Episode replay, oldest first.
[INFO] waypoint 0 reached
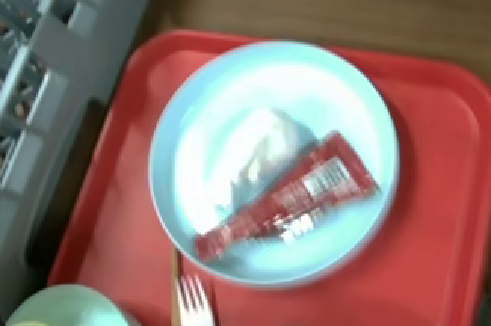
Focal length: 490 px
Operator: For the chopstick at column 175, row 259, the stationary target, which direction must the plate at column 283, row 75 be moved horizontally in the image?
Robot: left
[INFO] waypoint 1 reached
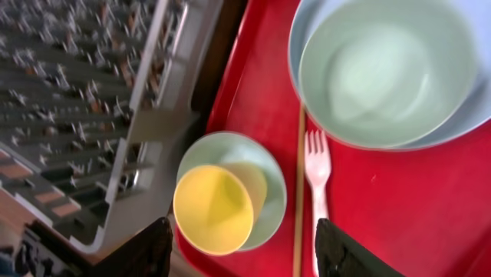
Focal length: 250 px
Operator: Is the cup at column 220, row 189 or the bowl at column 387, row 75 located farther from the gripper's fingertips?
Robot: the bowl
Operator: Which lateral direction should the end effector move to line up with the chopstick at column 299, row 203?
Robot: right
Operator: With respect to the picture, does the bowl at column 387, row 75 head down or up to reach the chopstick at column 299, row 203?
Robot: down
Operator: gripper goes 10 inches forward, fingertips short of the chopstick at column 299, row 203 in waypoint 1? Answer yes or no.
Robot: no
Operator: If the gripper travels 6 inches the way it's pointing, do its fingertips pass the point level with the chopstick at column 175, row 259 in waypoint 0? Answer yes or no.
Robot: no
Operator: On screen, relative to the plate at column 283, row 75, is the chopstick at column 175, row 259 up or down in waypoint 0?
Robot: down
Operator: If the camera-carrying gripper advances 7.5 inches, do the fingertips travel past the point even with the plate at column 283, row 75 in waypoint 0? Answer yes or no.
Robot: no
